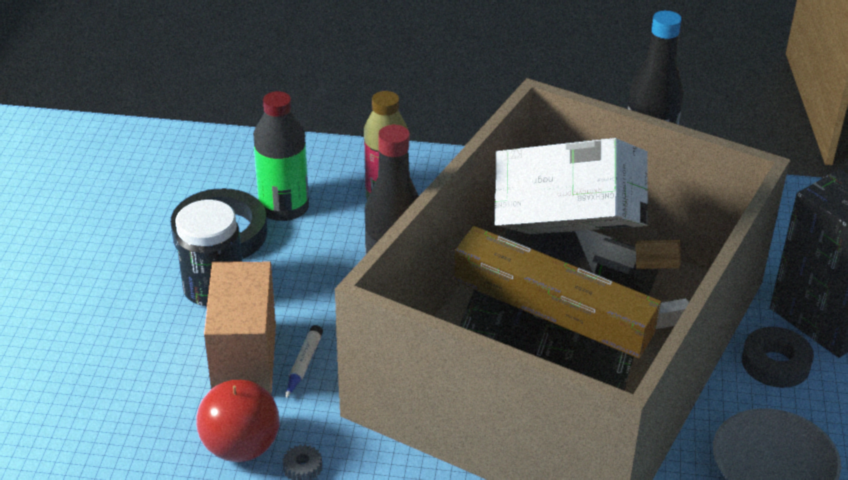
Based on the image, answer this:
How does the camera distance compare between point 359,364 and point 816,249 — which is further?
point 816,249

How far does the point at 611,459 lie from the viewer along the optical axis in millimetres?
1199

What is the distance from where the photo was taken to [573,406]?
1184 millimetres

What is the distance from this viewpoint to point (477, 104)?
287.8cm

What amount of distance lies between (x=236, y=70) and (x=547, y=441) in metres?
1.893

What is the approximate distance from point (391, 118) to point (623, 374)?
39.5cm

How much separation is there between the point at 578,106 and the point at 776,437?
41.0 cm

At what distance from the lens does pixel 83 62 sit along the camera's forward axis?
9.790 ft

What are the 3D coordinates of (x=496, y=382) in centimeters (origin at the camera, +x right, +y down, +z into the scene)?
(6.4, 12.6, 121.6)

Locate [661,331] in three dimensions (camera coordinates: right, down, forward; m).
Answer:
(0.251, 0.097, 1.457)

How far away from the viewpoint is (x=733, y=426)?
1326mm

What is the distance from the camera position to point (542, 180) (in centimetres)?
133.7

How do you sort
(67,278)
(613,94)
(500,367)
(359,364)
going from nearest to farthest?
(500,367) < (359,364) < (67,278) < (613,94)

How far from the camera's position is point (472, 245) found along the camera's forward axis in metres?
1.350

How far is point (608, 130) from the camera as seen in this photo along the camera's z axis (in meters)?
1.491

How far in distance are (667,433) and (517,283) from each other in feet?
0.656

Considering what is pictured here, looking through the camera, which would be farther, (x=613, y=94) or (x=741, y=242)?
(x=613, y=94)
